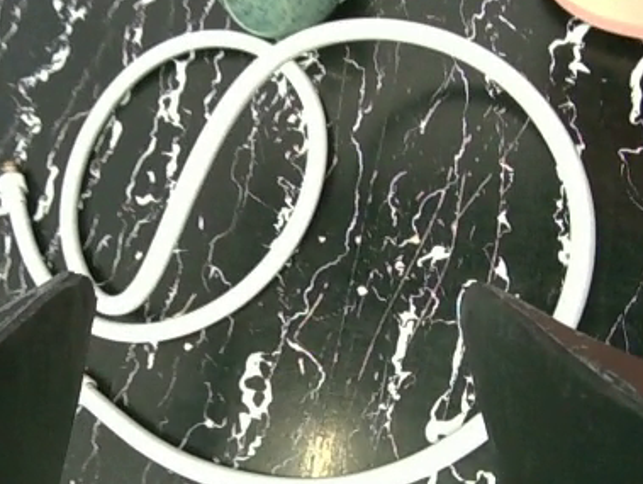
For this image, determine the depth of the spot at pixel (321, 391). (Unit: inches)
Answer:
approximately 17.4 inches
Estimate how far from the lens the spot at pixel (243, 102) is. (Unit: inches)
Answer:
approximately 15.8 inches
In terms of distance to the camera, which is greater: the spot at pixel (187, 364) or the spot at pixel (591, 236)?
Answer:
the spot at pixel (187, 364)
whats closer to the camera the spot at pixel (178, 315) or the spot at pixel (39, 146)
Answer:
the spot at pixel (178, 315)
I'm checking: the spot at pixel (126, 274) further than 30 inches from the camera? Reply YES or NO.
Answer:
NO
Estimate, in the real 3D scene, the distance from the spot at pixel (243, 102) to the spot at pixel (187, 364). (Unit: inches)
Answer:
approximately 7.8 inches
